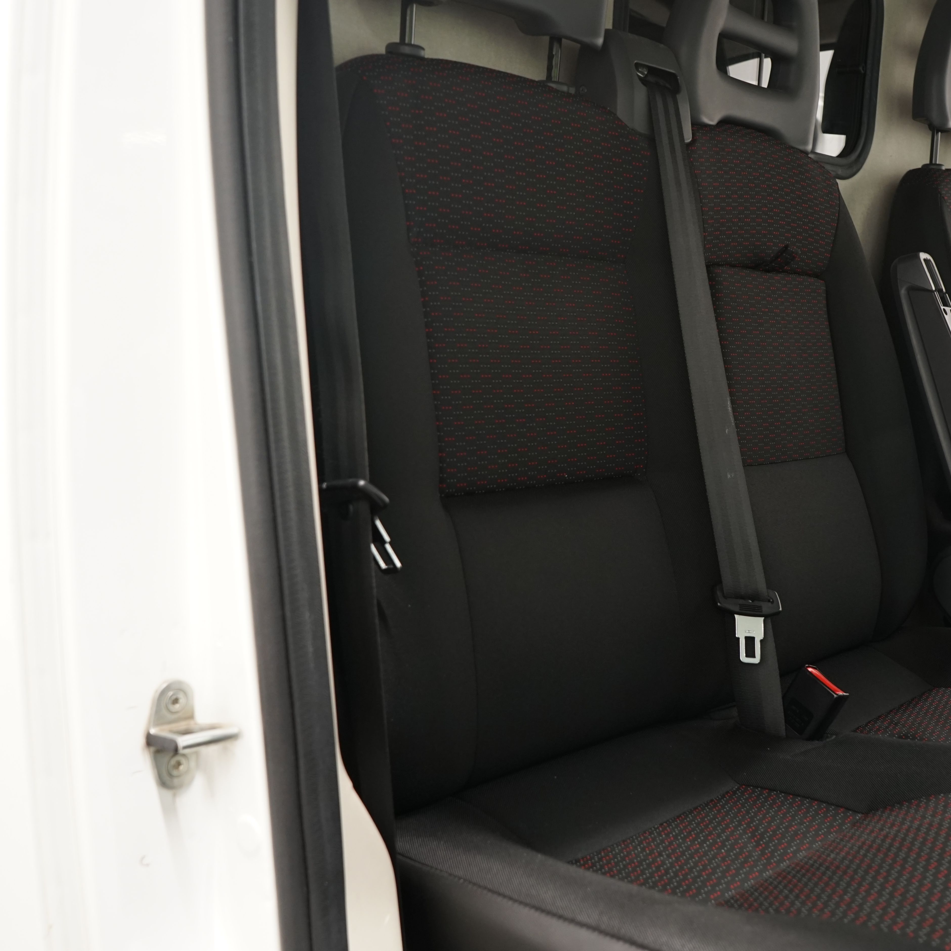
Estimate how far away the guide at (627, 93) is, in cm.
131.0
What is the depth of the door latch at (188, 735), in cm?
82.0
